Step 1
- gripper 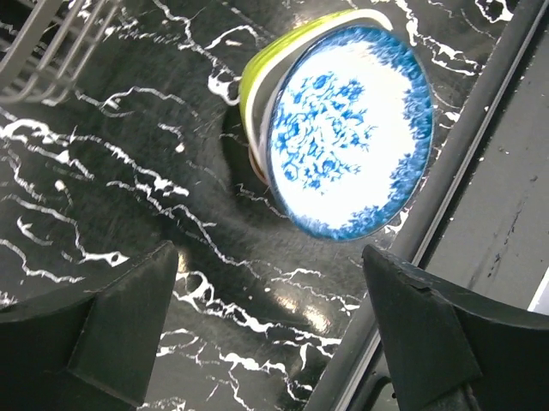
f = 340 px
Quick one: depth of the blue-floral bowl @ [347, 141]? around 21.3 cm
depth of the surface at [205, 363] around 27.1 cm
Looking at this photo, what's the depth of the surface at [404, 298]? around 10.5 cm
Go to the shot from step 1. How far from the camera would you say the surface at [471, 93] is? around 30.0 cm
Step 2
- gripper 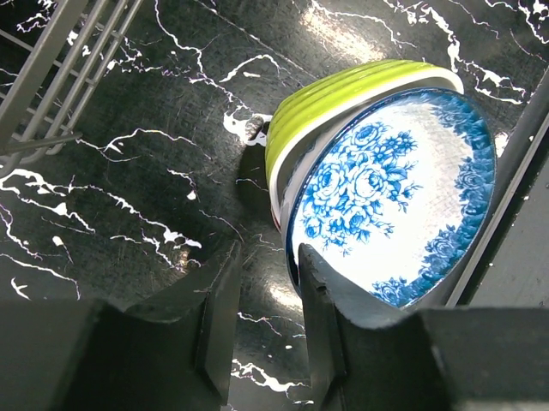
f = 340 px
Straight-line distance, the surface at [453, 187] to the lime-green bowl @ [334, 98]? around 9.2 cm
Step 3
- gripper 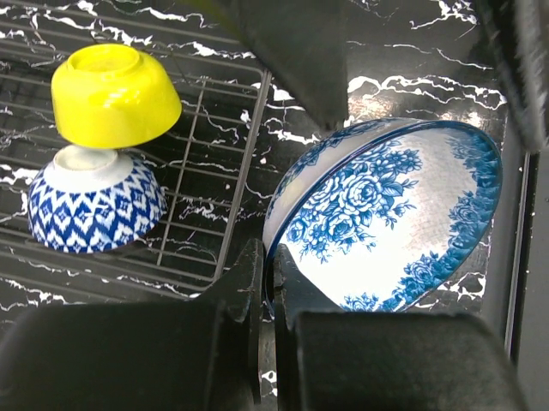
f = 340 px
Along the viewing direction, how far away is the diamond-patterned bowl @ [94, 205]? around 26.3 cm
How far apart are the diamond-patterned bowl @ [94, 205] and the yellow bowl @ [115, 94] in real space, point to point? around 9.2 cm
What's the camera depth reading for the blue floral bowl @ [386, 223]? around 18.0 cm
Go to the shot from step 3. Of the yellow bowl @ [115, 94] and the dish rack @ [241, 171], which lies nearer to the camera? the yellow bowl
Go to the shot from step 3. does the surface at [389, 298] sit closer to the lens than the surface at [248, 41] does no
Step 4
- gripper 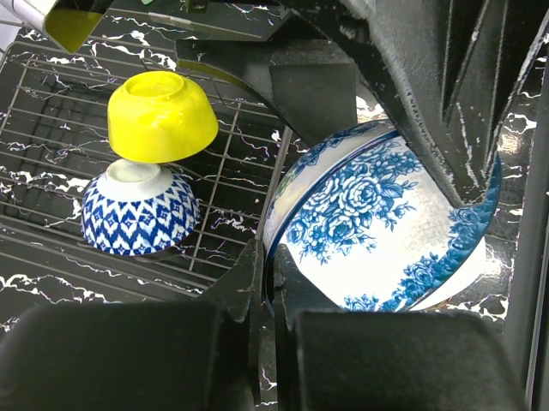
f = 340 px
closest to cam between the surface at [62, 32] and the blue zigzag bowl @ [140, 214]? the surface at [62, 32]
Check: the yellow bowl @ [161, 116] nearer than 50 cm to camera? yes
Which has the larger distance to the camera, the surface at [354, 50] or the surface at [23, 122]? the surface at [23, 122]
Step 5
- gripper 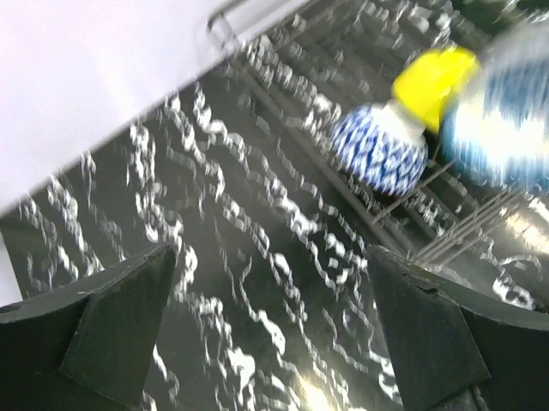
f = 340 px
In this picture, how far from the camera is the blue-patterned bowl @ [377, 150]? around 33.4 cm
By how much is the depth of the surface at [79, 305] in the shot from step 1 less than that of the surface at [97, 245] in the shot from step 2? 14.5 cm
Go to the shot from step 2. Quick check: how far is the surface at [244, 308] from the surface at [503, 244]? around 21.6 cm
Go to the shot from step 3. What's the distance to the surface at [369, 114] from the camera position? around 37.6 cm
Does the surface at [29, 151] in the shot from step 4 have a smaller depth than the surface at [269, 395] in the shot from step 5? no
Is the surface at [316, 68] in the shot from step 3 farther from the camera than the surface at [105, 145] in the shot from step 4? no
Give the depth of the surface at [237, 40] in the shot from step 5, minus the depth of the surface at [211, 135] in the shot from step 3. 16.4 cm
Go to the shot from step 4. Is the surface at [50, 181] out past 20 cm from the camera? yes
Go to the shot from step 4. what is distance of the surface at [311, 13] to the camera around 8.8 cm
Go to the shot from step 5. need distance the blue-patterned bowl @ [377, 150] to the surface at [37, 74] around 42.1 cm
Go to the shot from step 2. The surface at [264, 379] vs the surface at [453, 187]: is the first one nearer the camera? no
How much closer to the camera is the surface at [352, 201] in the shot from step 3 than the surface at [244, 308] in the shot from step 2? 7.2 cm
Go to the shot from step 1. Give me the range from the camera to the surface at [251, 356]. around 27.8 cm
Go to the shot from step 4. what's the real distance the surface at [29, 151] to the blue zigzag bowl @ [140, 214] around 26.8 cm
